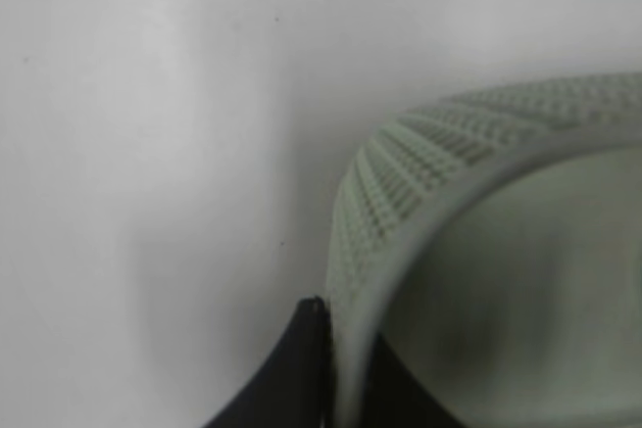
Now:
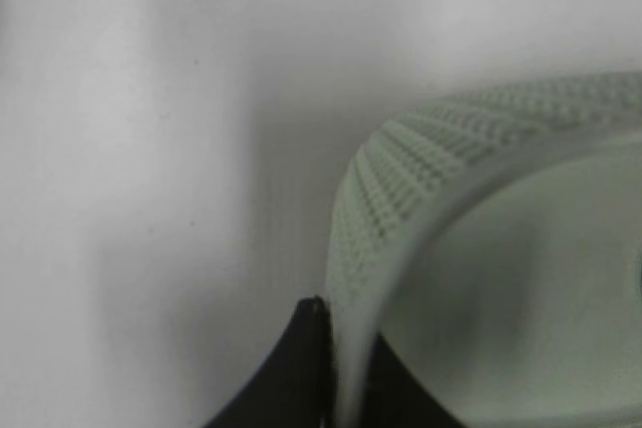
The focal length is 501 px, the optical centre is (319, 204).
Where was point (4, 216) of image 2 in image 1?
[91, 6]
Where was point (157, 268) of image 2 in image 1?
[244, 67]
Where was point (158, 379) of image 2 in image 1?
[250, 196]
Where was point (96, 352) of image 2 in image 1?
[187, 164]
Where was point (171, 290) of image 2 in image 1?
[260, 93]
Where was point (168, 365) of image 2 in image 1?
[259, 179]
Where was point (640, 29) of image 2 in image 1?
out of view
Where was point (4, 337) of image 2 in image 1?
[96, 145]
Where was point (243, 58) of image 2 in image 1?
out of view
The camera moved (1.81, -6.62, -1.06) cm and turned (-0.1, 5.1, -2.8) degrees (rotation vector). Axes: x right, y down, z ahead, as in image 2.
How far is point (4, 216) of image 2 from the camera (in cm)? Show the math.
Match in image 1: (91, 6)
Lens distortion: small
Without the rotation = (91, 6) rotated by (0.1, -5.1, 2.8) degrees = (45, -17)
Parallax in y = -17 - 216 = -233 px
Pixels from centre = -17 - 204 = -221 px
Depth = (focal length · move down - pixels from centre · move ahead) / parallax = (501 · (-6.62) - (-221) · (-1.06)) / (-233) = (-3316.62 - 234.26) / (-233) = -3550.88 / (-233) = 15.2 cm
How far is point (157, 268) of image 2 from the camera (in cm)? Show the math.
Match in image 1: (244, 67)
Lens distortion: small
Without the rotation = (244, 67) rotated by (0.1, -5.1, 2.8) degrees = (205, 59)
Parallax in y = 59 - 268 = -209 px
Pixels from centre = 59 - 204 = -145 px
Depth = (focal length · move down - pixels from centre · move ahead) / parallax = (501 · (-6.62) - (-145) · (-1.06)) / (-209) = (-3316.62 - 153.7) / (-209) = -3470.32 / (-209) = 16.6 cm
